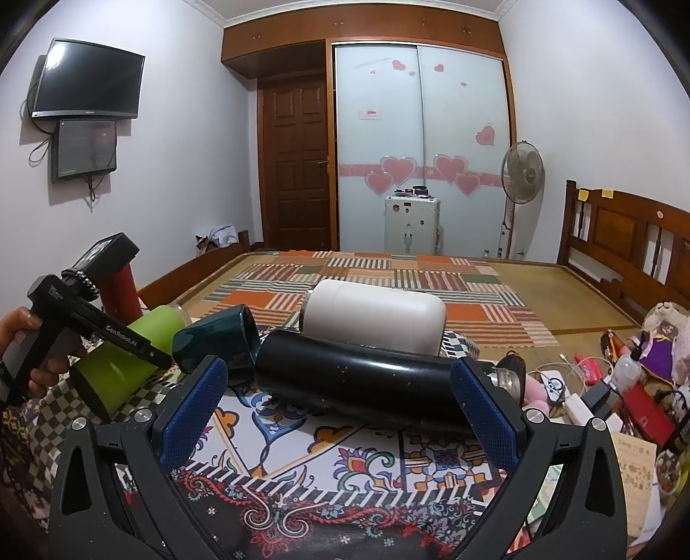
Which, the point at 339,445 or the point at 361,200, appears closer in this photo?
the point at 339,445

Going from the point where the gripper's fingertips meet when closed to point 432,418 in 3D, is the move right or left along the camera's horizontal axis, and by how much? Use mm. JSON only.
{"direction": "right", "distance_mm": 64}

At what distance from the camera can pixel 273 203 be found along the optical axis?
275.2 cm

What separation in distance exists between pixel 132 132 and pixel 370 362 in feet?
5.69

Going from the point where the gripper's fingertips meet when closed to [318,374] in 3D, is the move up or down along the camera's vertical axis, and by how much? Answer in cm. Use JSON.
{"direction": "down", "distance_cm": 2.9}

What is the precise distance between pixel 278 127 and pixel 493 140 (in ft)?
6.89

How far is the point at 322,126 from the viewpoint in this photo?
235.6cm

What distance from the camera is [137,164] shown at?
1118mm

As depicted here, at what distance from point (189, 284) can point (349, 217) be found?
57.31 inches

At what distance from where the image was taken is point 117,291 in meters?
0.27

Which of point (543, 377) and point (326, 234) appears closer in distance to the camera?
point (543, 377)

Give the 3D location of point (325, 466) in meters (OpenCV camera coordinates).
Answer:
(-0.009, 0.130, 0.160)

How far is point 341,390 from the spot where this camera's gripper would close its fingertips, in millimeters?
64

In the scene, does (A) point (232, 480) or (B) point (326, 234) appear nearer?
(A) point (232, 480)

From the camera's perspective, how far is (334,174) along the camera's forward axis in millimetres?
1962

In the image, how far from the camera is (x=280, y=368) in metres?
0.20

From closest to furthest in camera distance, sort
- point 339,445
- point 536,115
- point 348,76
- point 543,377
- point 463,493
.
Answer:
1. point 463,493
2. point 339,445
3. point 543,377
4. point 536,115
5. point 348,76

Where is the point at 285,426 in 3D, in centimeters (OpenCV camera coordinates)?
(-4.2, 11.6, 19.4)

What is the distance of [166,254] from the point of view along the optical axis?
4.923 feet

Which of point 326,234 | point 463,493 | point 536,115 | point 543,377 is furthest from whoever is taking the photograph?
point 326,234

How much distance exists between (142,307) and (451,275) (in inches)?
44.60

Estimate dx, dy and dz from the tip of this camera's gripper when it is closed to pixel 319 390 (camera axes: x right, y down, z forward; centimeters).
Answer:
(-1.4, 4.1, 5.7)

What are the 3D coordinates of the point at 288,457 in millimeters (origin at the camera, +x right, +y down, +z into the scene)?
(-36, 127, 165)

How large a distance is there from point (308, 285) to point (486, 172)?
5.814ft

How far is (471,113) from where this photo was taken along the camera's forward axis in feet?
5.25

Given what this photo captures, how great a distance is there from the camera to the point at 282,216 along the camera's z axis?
2.79m

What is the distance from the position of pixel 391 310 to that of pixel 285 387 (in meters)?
0.11
